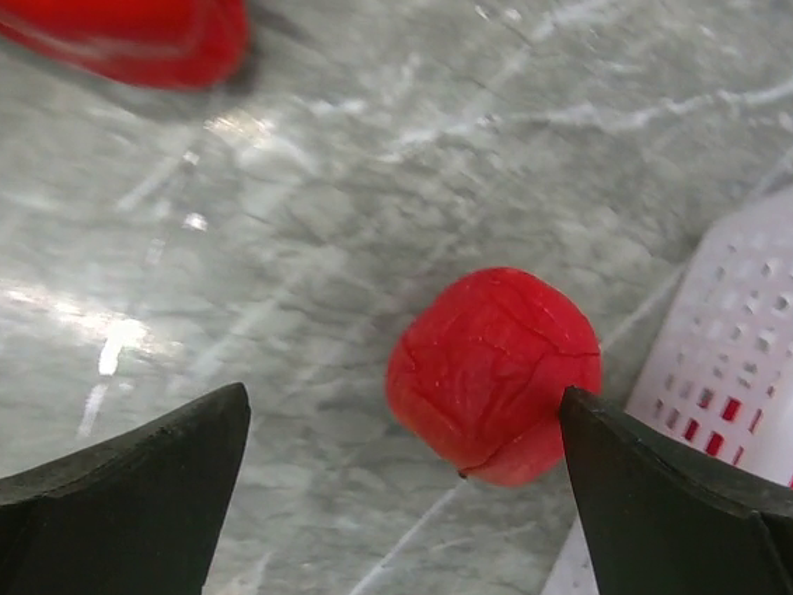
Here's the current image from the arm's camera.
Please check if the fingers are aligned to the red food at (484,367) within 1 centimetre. Nope.
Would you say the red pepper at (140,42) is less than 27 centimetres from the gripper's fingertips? Yep.
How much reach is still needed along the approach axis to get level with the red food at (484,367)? Around 0.6 centimetres to go.
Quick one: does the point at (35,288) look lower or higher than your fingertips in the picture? The point at (35,288) is higher in the picture.
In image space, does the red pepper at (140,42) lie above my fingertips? Yep.
